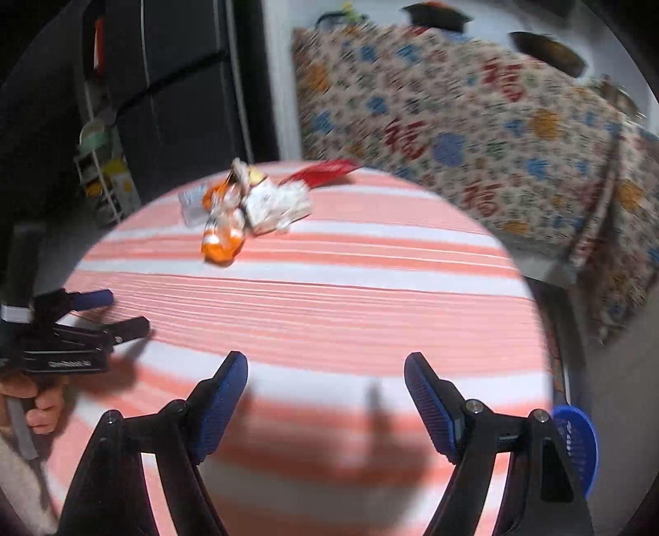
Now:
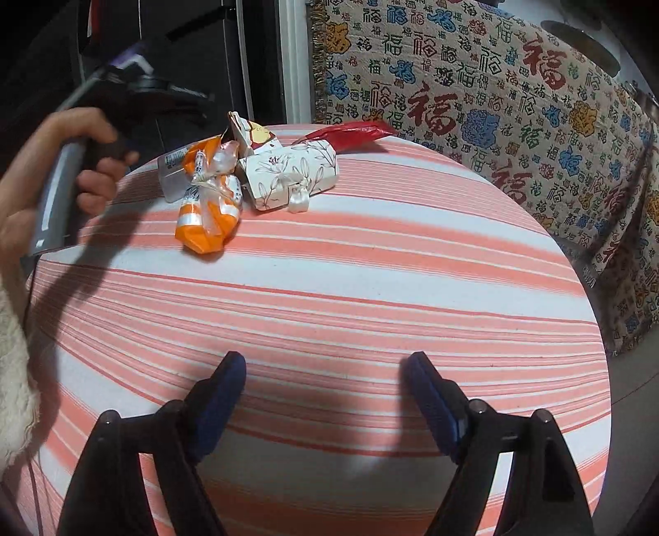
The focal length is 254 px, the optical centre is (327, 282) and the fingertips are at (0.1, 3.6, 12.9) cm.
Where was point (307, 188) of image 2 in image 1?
[289, 216]
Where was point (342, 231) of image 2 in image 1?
[317, 245]
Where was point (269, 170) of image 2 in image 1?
[262, 206]
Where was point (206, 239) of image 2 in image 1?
[222, 252]
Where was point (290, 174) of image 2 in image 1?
[277, 207]
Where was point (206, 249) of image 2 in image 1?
[222, 258]
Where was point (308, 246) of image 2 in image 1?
[292, 256]
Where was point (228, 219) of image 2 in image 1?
[236, 239]
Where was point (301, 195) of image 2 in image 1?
[285, 221]
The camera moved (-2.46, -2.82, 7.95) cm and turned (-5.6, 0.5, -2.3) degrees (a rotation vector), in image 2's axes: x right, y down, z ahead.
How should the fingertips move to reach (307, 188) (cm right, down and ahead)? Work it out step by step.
Match in image 1: (289, 216)
Lens distortion: small
Without the rotation = (289, 216) rotated by (5.6, -0.5, 2.3) degrees = (289, 187)
Shift in x = 289 − 307 = -18 px
Pixels from centre = 289 − 327 = -38 px
Depth = (focal length × move right − pixels from centre × move ahead) / shift = (254 × (-2.46) − (-38) × 7.95) / (-18) = (-624.84 − (-302.1)) / (-18) = -322.74 / (-18) = 17.9 cm
Right of the camera ≈ -1.5 cm
Down from the camera ≈ -7.0 cm
Offset = (right, down, depth) − fingertips = (-1.5, -7.0, 17.9) − (0.1, 3.6, 12.9) = (-1.6, -10.6, 5.0) cm
Between the fingers? no
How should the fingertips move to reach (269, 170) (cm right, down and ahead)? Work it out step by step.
Match in image 1: (262, 206)
Lens distortion: small
Without the rotation = (262, 206) rotated by (5.6, -0.5, 2.3) degrees = (261, 175)
Shift in x = 261 − 269 = -8 px, too small to triangulate
Estimated depth ≈ 17.1 cm
Right of the camera ≈ -4.3 cm
Down from the camera ≈ -8.2 cm
Offset = (right, down, depth) − fingertips = (-4.3, -8.2, 17.1) − (0.1, 3.6, 12.9) = (-4.4, -11.8, 4.2) cm
Between the fingers? no
